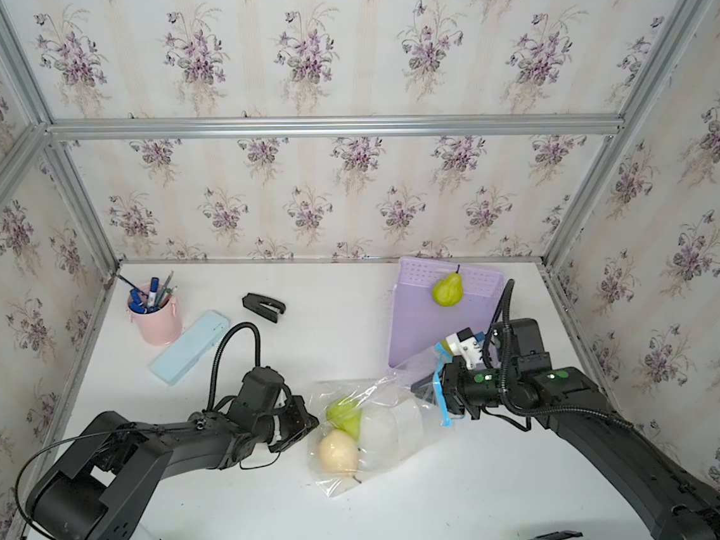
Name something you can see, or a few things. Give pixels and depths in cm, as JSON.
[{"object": "pink pen cup", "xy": [163, 326], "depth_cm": 102.8}, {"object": "blue pen", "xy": [154, 282], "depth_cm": 101.7}, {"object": "black stapler", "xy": [254, 303], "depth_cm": 111.7}]
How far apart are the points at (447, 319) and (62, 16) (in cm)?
97.0
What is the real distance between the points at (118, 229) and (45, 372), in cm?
39.4
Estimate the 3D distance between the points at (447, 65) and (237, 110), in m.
0.43
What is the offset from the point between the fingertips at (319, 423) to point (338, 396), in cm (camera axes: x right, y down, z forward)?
3.7, -5.4, -0.3
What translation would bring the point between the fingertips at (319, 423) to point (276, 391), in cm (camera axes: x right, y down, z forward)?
-6.9, -9.2, -15.8
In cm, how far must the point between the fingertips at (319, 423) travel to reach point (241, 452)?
24.6
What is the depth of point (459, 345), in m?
0.80
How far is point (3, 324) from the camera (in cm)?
86.4
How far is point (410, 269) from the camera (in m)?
1.14
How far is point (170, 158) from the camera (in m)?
1.04
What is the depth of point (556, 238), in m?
1.22
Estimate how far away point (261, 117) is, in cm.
98.0
